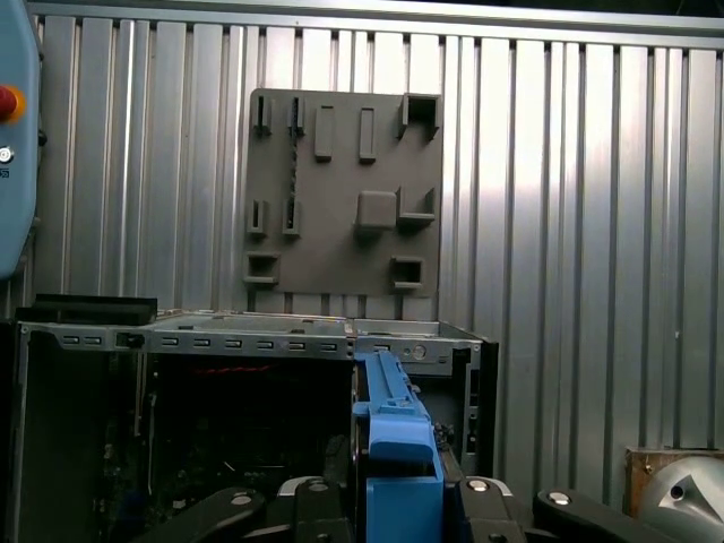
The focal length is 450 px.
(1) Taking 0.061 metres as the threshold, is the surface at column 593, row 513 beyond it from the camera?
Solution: yes
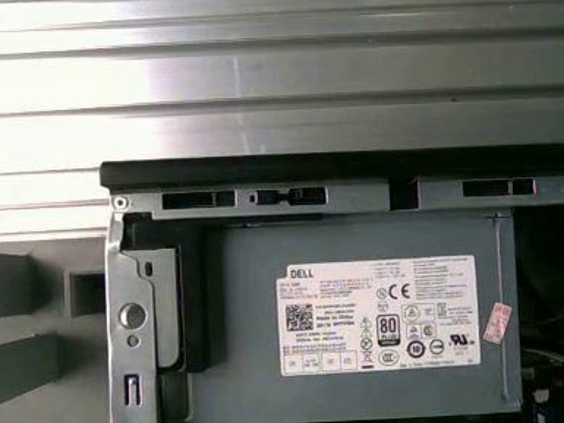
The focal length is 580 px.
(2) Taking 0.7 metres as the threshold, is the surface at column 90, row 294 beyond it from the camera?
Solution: no
